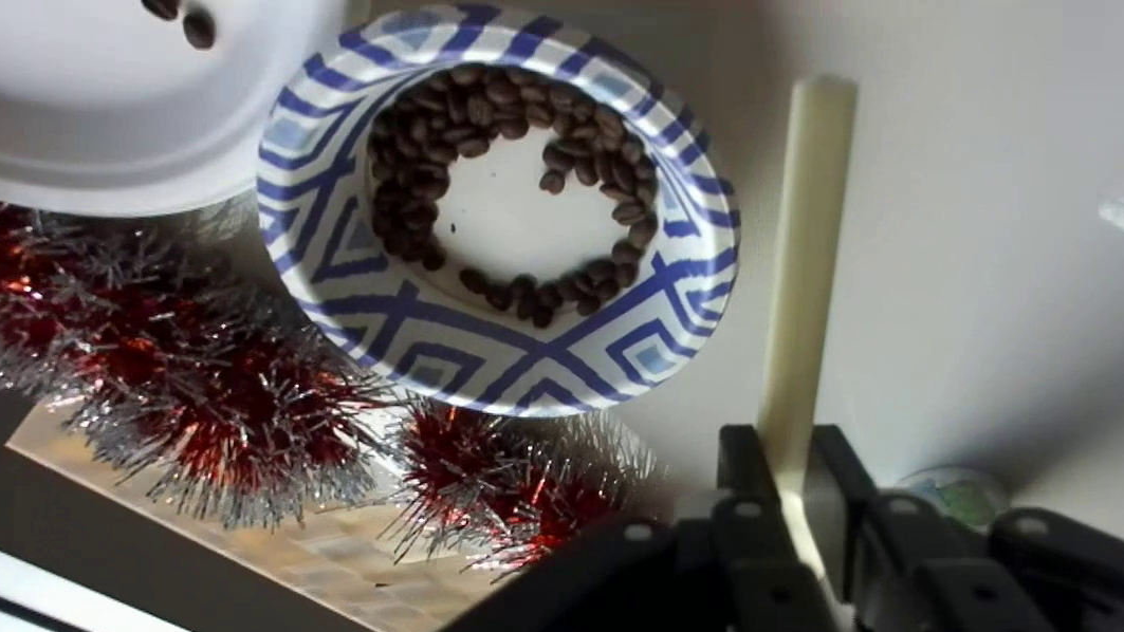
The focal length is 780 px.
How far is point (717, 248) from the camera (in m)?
0.237
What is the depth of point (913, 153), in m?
0.256
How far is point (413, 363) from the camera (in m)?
0.285
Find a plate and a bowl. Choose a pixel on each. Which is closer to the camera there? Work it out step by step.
Plate: at (115, 117), depth ≈ 24.4 cm
Bowl: at (411, 326), depth ≈ 28.7 cm
Depths: 24.4 < 28.7
Closer to the camera: plate
